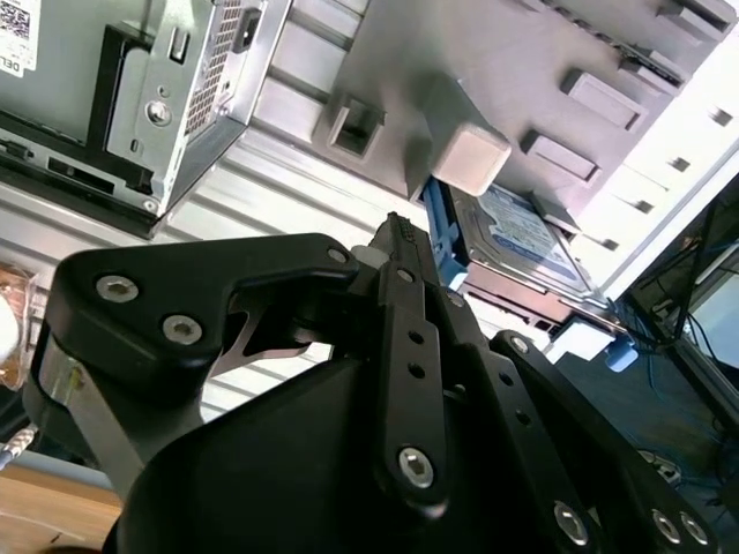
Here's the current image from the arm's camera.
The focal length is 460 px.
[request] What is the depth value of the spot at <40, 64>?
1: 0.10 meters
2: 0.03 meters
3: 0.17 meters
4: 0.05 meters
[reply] 3
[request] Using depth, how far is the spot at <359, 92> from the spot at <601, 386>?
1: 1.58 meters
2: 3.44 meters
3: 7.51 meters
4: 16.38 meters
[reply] 1
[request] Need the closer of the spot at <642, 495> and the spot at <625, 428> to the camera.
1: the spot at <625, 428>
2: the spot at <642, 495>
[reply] 2
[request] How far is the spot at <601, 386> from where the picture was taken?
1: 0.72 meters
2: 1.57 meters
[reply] 2
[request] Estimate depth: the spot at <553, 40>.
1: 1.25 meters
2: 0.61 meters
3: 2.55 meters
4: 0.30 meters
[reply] 4
